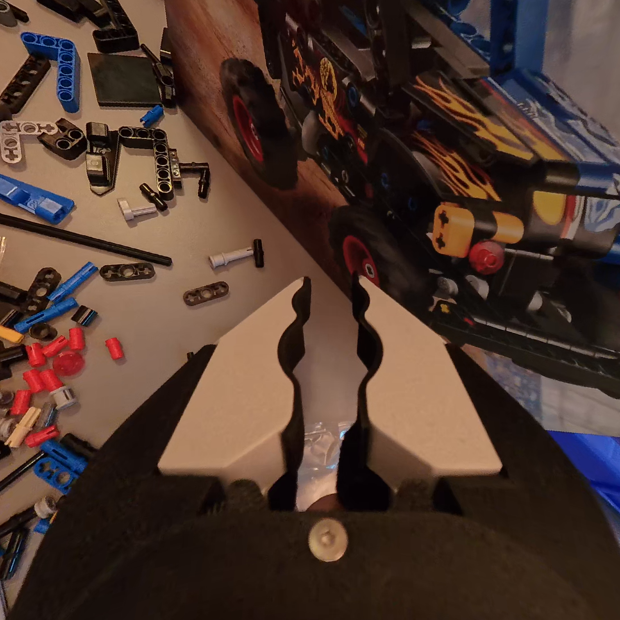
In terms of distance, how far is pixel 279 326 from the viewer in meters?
0.101

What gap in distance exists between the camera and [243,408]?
7.6cm

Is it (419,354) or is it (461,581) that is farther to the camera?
(419,354)

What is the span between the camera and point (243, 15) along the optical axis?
0.123 m

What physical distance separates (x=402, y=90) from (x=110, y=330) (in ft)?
0.522

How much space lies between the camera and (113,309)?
168 millimetres

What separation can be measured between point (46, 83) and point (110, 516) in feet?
0.745

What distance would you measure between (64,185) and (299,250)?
0.124 m

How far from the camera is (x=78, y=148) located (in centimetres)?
17.8

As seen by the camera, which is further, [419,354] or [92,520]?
[419,354]

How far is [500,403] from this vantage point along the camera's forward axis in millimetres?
74

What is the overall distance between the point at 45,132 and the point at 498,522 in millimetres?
240

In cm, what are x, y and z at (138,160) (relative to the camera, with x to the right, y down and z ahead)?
(-9.3, -8.2, 19.0)

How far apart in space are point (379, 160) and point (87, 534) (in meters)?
0.124

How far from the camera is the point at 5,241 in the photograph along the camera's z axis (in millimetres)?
152

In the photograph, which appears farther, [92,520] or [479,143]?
[479,143]

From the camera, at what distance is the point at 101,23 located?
200 mm

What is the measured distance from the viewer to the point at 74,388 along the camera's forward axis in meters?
0.156

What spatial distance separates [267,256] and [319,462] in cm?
11.7

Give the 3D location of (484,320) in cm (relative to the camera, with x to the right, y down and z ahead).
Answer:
(7.0, 0.4, 12.7)

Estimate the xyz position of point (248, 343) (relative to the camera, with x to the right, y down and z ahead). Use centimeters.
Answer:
(-1.7, 0.9, 9.5)
